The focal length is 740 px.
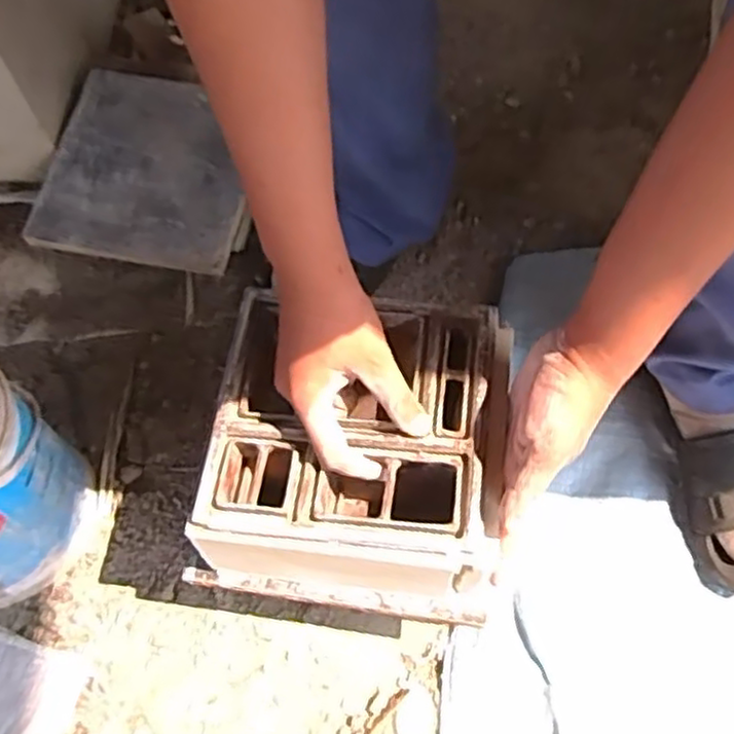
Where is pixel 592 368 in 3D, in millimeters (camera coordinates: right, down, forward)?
(141, 1, 451)

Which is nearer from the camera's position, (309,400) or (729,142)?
(729,142)

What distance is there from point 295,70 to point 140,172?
0.536 meters

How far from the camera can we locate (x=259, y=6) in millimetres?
383

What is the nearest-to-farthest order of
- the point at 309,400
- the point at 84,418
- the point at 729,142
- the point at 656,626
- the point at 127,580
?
1. the point at 729,142
2. the point at 309,400
3. the point at 656,626
4. the point at 127,580
5. the point at 84,418

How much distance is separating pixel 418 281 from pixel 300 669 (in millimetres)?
434

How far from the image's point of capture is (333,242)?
0.466 metres

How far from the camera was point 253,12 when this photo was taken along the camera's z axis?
383 mm

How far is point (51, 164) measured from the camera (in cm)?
90.0

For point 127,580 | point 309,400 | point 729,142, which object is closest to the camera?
point 729,142

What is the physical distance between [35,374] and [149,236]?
198 mm

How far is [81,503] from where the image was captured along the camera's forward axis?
72.4 centimetres

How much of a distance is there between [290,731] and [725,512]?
1.394 ft

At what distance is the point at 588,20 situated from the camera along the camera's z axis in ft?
3.470

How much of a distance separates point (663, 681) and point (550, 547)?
145 mm

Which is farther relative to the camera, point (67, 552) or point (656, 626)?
point (67, 552)

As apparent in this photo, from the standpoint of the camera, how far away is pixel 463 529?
48.0 centimetres

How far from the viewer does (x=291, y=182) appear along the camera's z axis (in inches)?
17.23

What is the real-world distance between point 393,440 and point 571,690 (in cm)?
29.8

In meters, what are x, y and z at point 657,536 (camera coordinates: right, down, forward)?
(0.273, 0.158, 0.675)

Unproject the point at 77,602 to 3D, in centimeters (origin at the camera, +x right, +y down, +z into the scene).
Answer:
(-26.9, 22.1, 70.1)

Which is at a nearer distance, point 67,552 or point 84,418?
point 67,552

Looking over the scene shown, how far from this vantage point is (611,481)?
27.38 inches
